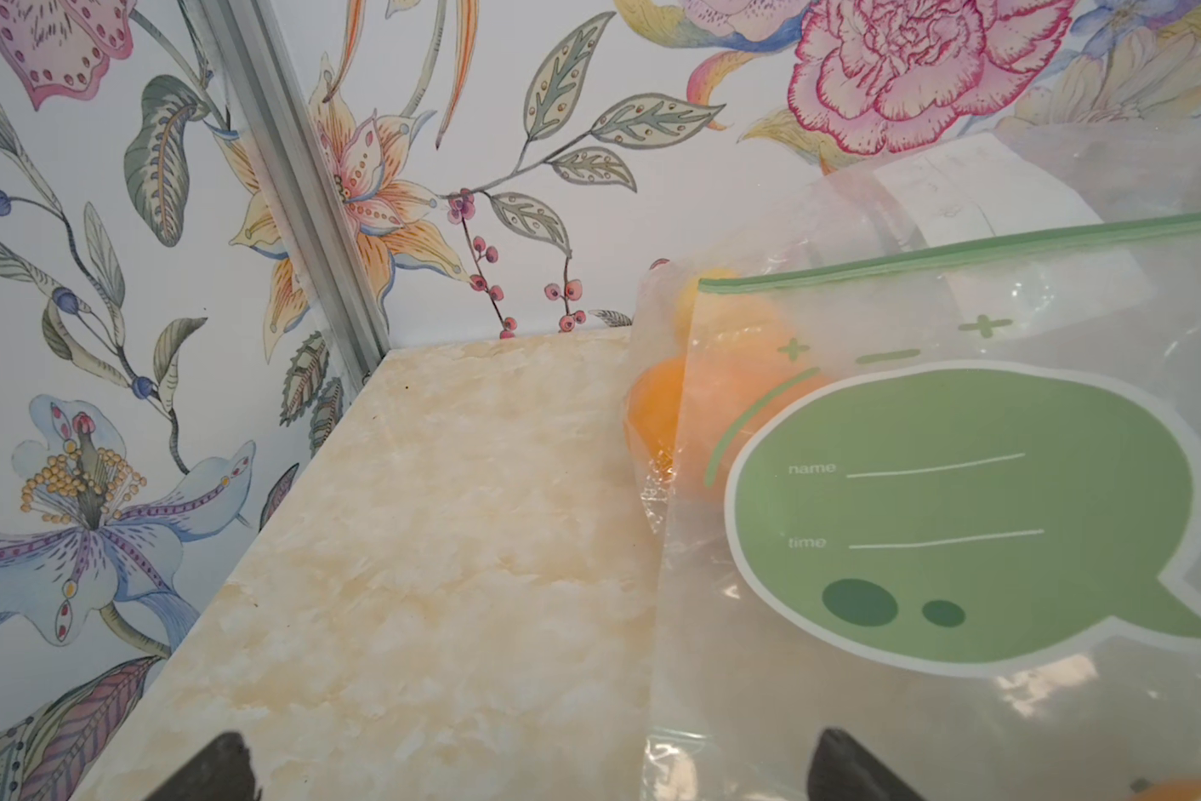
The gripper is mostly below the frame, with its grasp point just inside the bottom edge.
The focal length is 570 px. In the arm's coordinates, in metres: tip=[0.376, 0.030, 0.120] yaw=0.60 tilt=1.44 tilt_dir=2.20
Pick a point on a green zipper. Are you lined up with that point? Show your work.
Green zipper: pixel (1050, 240)
Where the gripper would land, going straight down: below the picture
Offset right in the picture ~ 0.186 m
Offset up in the picture ~ 0.153 m
Picture right, in the arm's axes = (cos(yaw), sin(yaw)) = (cos(0.60), sin(0.60)) = (0.825, 0.565)
Picture up, in the arm's axes = (-sin(yaw), cos(yaw)) = (-0.565, 0.825)
Move = offset right * picture right + offset up * picture up = 0.186 * (0.825, 0.565) + 0.153 * (-0.565, 0.825) = (0.067, 0.231) m
New position = tip + move = (0.376, 0.030) + (0.067, 0.231) = (0.443, 0.261) m
Distance to move = sqrt(0.067**2 + 0.231**2) = 0.241 m
Lined up (within 0.02 m)? 0.241 >= 0.02, so no
